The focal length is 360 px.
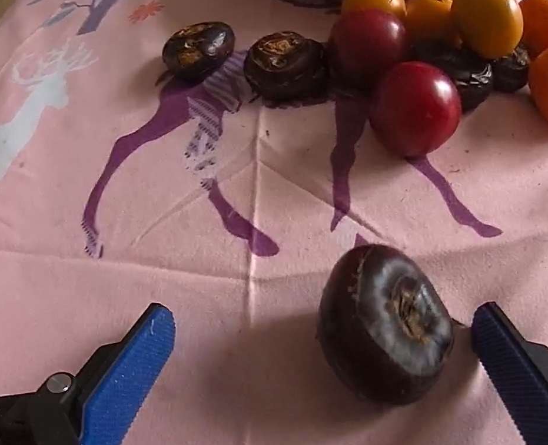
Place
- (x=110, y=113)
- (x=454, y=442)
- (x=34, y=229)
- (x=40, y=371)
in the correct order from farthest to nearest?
(x=110, y=113)
(x=34, y=229)
(x=40, y=371)
(x=454, y=442)

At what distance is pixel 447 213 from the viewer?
4.99 inches

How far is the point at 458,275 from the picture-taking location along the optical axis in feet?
0.37

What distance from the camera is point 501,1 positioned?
117mm

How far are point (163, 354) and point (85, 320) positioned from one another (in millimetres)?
44

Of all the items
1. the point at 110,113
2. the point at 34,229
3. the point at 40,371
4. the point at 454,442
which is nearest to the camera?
the point at 454,442

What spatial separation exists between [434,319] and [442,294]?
0.080 ft

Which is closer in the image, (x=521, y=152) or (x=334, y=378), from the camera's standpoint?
(x=334, y=378)

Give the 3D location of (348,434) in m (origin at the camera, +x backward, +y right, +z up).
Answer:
(-0.093, 0.020, -0.064)

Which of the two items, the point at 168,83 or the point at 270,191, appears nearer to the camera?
the point at 270,191

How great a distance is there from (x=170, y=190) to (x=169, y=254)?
1.22 inches

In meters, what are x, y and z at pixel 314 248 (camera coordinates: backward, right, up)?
(-0.129, 0.014, -0.009)

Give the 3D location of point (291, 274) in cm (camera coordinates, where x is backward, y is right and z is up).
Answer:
(-12.5, 0.6, -1.8)

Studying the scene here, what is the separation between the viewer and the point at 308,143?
0.507ft

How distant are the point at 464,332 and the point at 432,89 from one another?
0.09 m

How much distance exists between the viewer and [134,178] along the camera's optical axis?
159 mm

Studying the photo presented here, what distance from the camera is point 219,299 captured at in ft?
0.41

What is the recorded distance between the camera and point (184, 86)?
0.19m

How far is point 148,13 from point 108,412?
0.926 feet

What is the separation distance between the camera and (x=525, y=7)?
0.467ft

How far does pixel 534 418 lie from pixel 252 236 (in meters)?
0.11

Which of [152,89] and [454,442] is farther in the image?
[152,89]

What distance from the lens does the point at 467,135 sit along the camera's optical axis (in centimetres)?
14.4
